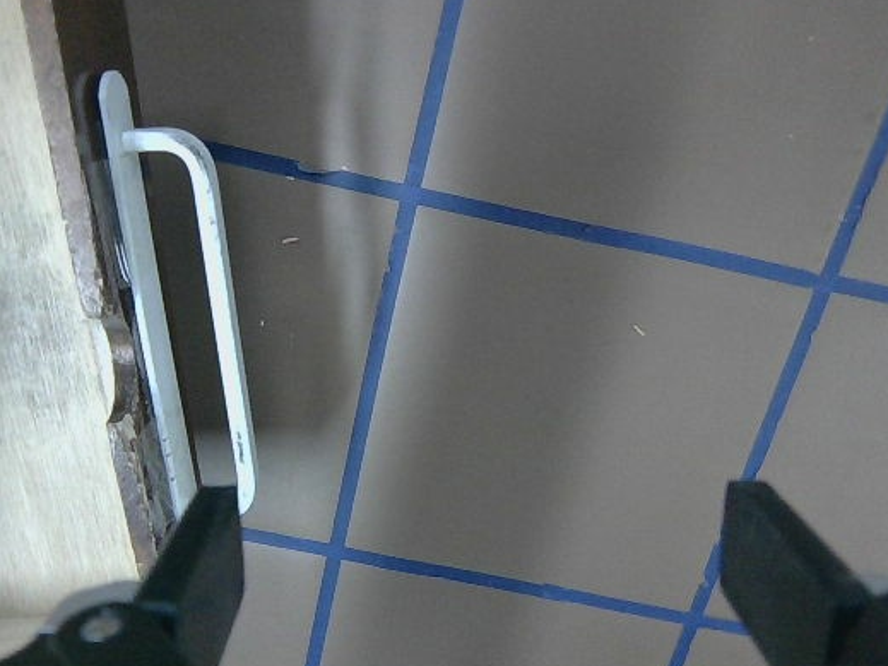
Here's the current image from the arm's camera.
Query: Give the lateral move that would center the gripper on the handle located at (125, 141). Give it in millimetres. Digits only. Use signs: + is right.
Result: -120
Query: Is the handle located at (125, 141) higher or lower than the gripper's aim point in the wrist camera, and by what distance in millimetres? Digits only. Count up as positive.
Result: 69
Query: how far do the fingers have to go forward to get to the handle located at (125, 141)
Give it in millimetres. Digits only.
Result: 140
